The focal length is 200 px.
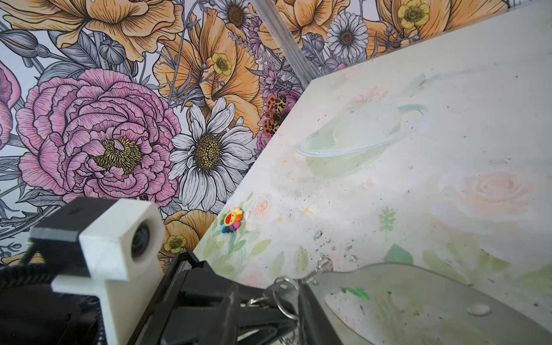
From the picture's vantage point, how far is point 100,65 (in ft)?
1.54

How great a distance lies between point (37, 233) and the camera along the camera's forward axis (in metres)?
0.08

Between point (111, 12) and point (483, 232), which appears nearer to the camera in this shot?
point (483, 232)

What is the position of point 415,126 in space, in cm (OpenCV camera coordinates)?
(23.1, -7.0, 33.8)

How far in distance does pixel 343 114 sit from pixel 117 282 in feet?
1.64

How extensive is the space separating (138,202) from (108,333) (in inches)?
2.74

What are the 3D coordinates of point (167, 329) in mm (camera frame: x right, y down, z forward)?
(-67, 90, 115)

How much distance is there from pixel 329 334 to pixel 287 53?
810mm

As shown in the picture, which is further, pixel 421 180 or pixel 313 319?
pixel 421 180

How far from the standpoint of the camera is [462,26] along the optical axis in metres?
0.43

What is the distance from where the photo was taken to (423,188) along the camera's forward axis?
273 millimetres

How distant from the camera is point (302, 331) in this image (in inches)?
3.15

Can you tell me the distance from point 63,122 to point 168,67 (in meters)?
0.28

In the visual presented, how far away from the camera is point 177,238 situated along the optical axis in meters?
0.62

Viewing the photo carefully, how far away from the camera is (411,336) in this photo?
19.5cm

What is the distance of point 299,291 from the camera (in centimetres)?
8.7

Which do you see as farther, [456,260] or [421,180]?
[421,180]

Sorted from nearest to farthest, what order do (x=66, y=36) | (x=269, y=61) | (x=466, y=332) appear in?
1. (x=466, y=332)
2. (x=66, y=36)
3. (x=269, y=61)

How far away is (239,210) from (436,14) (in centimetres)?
61.0

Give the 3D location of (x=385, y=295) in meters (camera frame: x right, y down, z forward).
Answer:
(0.126, 0.133, 0.228)

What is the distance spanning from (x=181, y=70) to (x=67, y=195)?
0.42 meters

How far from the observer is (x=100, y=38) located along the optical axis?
464 mm

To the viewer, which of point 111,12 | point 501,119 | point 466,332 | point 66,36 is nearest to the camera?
point 466,332
